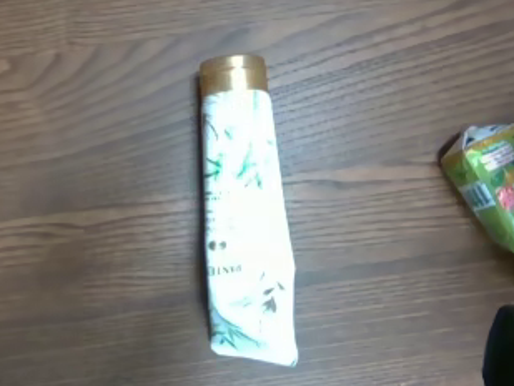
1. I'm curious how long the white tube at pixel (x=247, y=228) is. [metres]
roughly 0.202 metres
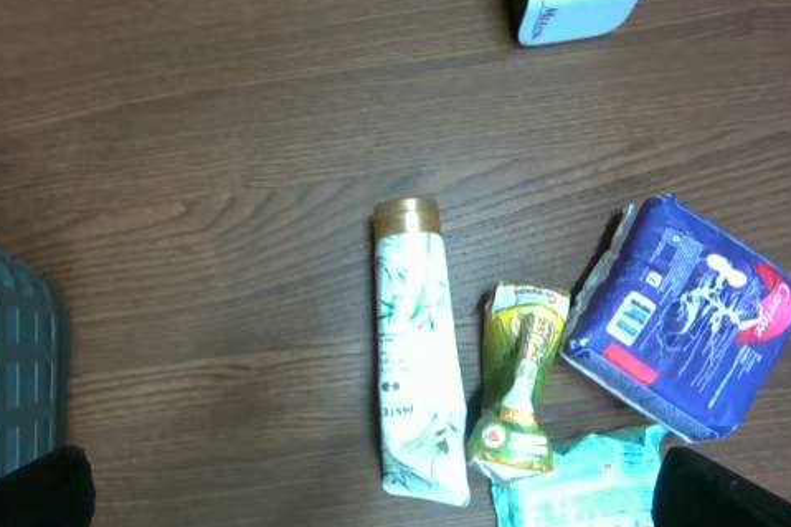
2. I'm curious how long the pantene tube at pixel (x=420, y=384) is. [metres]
roughly 0.203 metres
